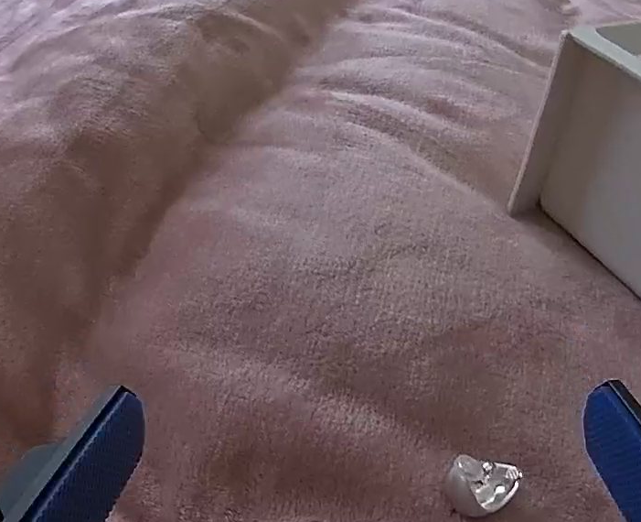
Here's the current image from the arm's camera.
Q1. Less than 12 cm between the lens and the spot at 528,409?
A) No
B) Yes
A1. A

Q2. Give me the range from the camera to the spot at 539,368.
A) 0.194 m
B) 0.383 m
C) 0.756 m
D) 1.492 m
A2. A

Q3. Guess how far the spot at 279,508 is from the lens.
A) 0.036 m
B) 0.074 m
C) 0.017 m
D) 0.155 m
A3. D

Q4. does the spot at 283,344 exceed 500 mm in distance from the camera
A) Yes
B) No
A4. B

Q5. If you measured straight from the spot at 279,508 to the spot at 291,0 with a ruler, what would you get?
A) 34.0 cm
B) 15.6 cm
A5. A

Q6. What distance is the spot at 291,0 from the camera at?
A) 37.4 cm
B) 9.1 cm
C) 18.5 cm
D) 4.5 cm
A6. A

